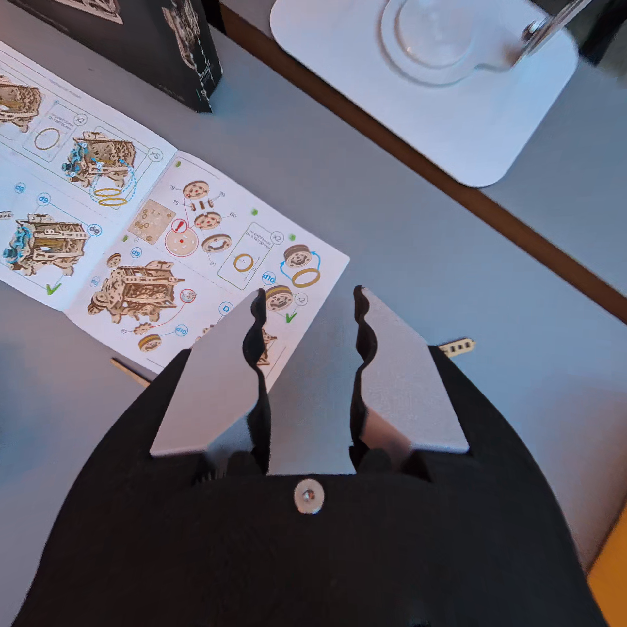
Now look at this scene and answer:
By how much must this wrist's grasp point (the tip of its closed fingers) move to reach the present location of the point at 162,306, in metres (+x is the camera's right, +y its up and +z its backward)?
(-0.104, -0.008, -0.031)

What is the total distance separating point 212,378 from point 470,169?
0.798 feet

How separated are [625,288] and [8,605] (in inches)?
19.57

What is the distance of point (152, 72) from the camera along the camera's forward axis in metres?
0.18

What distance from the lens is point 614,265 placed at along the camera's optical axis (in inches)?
8.61

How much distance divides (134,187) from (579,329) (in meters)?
0.36

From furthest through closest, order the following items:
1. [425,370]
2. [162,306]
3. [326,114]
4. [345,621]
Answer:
[326,114] → [162,306] → [425,370] → [345,621]

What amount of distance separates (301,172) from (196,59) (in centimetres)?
9.3

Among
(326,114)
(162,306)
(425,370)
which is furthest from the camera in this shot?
(326,114)

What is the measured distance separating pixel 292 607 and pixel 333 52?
0.984ft

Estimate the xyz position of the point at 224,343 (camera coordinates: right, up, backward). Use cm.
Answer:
(-3.2, -1.1, -9.5)

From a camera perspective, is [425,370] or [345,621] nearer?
[345,621]

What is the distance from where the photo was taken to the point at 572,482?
204 millimetres

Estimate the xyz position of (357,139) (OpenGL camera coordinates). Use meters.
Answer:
(0.034, 0.138, -0.208)

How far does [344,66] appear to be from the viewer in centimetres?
20.7

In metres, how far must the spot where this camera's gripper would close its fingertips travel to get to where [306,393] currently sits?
0.08

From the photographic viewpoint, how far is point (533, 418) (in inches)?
8.07

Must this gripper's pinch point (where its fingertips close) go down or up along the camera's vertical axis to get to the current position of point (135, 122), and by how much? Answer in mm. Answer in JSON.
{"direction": "up", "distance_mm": 125}

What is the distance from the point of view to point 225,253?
0.19 m

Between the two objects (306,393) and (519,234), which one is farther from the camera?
(519,234)

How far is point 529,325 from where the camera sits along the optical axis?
0.21 metres

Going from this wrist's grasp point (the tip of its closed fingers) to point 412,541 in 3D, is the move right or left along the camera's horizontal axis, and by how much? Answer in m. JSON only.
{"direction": "right", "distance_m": 0.018}

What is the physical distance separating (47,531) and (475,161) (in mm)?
403

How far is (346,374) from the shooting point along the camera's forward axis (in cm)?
19.6

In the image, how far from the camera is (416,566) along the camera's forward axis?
1.65 inches

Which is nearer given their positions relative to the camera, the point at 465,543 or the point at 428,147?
the point at 465,543

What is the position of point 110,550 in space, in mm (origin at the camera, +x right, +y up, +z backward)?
(-34, -39, -44)
